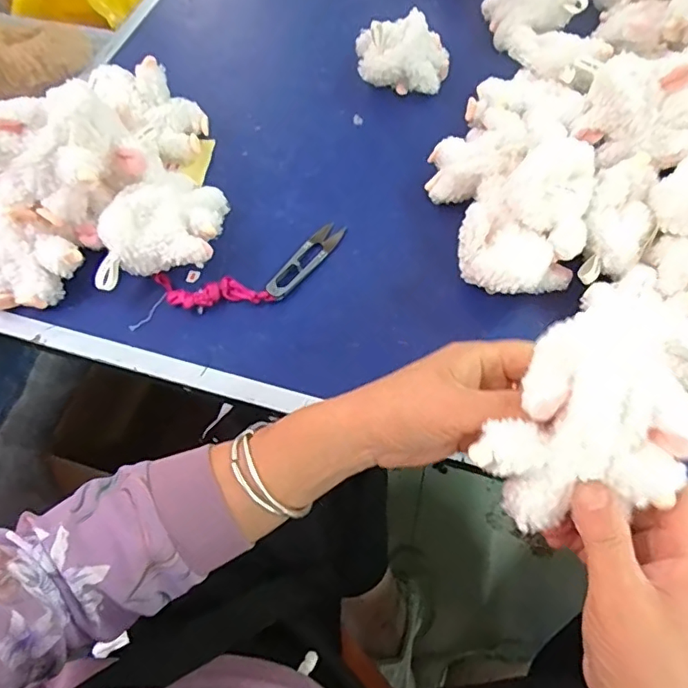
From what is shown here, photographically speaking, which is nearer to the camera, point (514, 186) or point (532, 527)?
point (532, 527)

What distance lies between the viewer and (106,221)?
0.44 m

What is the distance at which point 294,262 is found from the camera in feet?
1.58

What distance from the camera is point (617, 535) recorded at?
26.8cm

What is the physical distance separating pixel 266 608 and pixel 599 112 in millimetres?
547

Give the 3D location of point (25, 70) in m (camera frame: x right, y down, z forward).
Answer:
(-0.345, -0.296, 0.572)

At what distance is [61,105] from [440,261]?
0.34m

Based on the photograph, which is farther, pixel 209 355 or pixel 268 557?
pixel 268 557

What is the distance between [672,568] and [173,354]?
36.9cm

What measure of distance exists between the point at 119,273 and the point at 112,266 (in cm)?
1.2

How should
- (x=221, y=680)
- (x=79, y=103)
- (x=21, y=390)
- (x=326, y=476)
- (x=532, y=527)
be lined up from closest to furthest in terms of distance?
(x=532, y=527) < (x=326, y=476) < (x=221, y=680) < (x=79, y=103) < (x=21, y=390)

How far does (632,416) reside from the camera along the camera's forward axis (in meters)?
0.27

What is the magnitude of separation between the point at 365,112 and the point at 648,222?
0.32 meters

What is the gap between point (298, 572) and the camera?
49.4cm

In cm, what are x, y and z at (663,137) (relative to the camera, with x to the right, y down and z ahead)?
(29.4, -19.0, 48.7)

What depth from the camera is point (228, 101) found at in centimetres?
60.2

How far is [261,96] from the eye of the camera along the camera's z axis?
2.011ft

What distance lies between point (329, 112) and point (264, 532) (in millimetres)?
457

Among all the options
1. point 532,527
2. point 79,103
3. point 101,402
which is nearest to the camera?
point 532,527

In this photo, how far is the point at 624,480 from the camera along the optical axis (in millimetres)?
280

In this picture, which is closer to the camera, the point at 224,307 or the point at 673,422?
the point at 673,422

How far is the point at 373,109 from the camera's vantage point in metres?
0.60

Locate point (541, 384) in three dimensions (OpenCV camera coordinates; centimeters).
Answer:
(10.4, 2.1, 27.8)
